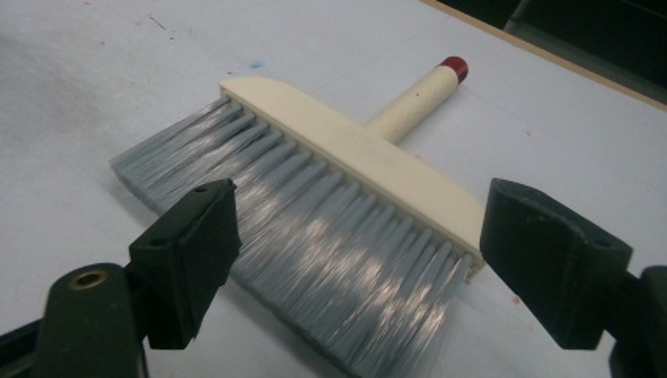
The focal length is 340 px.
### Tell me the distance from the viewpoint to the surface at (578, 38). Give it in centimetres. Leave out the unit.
131.9

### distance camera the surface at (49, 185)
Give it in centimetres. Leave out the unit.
14.8

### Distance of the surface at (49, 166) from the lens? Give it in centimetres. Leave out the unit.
15.4

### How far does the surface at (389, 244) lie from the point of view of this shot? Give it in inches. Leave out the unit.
5.9

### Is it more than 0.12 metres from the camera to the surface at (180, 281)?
No

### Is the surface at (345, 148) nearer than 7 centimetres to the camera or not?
No

